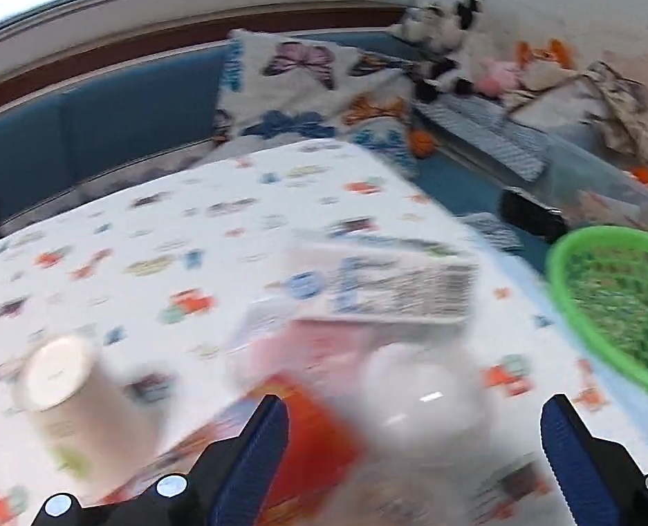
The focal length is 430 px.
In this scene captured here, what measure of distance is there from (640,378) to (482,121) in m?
1.02

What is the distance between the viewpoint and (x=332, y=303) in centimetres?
23.0

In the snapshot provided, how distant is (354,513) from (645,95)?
1.07 meters

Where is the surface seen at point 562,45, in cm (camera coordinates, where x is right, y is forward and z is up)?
(64.3, 96.5, 64.7)

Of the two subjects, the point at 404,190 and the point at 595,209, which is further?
the point at 595,209

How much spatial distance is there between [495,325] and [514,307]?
0.03 meters

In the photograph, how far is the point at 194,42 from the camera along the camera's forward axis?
1.31 metres

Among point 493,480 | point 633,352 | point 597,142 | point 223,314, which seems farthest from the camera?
point 597,142

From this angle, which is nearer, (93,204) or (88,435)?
(88,435)

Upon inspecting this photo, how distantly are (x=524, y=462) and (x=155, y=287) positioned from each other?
321 millimetres

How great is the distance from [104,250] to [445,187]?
0.91 metres

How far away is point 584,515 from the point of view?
0.07 m

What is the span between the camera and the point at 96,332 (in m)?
0.32

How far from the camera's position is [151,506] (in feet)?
0.22

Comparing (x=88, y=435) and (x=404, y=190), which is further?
(x=404, y=190)

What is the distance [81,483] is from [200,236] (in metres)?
0.27

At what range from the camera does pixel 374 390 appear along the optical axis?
23.0 centimetres

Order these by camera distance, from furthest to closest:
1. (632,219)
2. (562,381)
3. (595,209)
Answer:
(595,209) → (632,219) → (562,381)

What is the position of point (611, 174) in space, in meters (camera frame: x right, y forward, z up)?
(0.531, 0.659, 0.180)

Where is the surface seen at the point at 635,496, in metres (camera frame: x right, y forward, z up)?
(0.058, 0.056, -0.045)

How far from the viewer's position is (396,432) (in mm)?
223

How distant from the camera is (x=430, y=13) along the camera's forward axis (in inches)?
49.00

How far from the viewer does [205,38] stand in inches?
51.83
